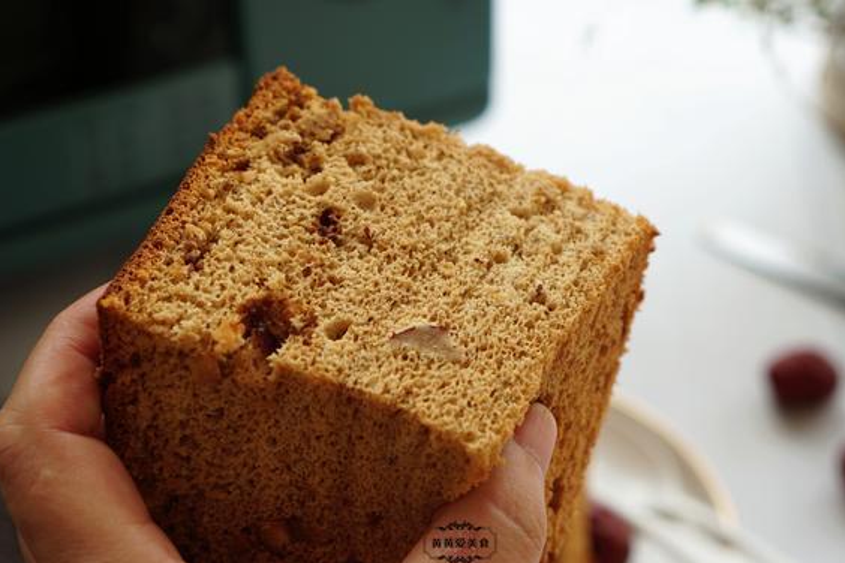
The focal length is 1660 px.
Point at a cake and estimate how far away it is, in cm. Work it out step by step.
Position in the image: (354, 339)
Opposite edges: (120, 455), (619, 208)
Span in pixels = sqrt((619 - 120)^2 + (455 - 208)^2) = 557 px
Physical span ≈ 10.3 cm
Distance from the camera = focal length * physical span / span in pixels = 1660 * 10.3 / 557 = 30.7 cm
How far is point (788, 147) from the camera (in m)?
0.639
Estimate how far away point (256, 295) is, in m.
0.298
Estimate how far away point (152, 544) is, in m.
0.288
